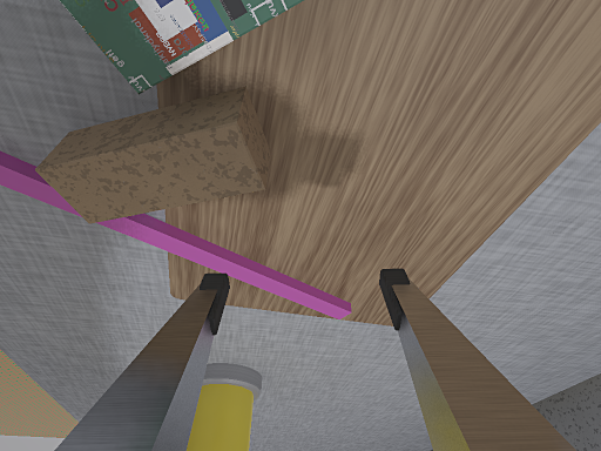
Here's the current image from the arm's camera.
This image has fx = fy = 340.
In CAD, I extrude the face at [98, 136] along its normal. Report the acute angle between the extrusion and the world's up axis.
90 deg
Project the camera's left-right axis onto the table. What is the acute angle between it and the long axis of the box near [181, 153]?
14 deg
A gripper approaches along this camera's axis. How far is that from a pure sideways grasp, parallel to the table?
44 deg
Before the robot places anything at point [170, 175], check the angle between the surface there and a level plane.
0 deg
